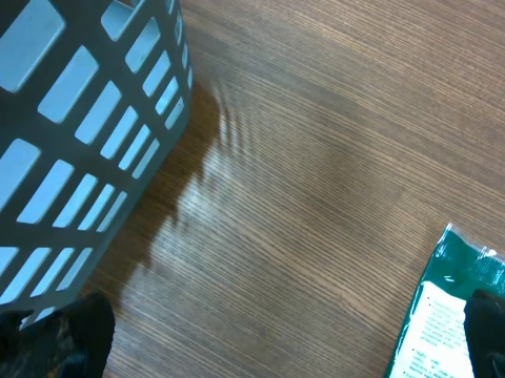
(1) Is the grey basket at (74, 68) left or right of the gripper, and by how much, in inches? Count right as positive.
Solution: -2.9
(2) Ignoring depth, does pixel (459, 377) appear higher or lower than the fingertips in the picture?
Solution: lower
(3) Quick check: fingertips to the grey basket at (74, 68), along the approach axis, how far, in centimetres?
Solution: 5.2
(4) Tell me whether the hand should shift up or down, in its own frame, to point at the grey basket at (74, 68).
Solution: up
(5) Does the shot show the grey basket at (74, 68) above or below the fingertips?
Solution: above
